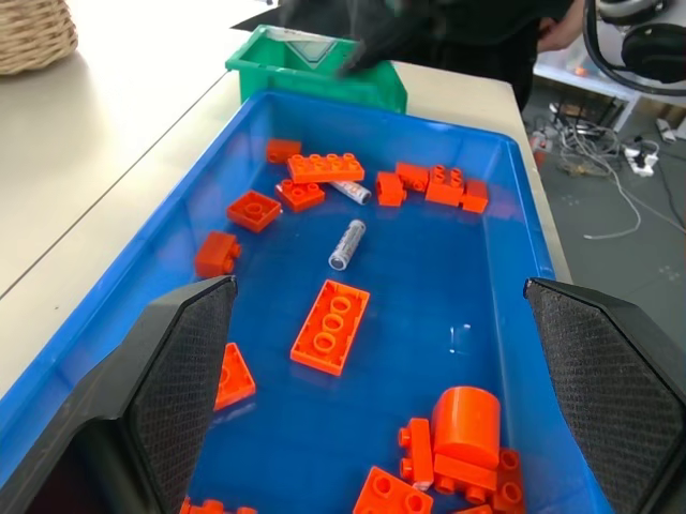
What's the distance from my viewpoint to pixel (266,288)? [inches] 11 in
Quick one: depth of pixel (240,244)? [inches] 12 in
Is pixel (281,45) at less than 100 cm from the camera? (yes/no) Yes
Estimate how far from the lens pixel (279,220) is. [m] 0.32 m
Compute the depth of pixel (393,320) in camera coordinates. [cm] 27 cm
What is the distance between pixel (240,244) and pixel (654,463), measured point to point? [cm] 27 cm
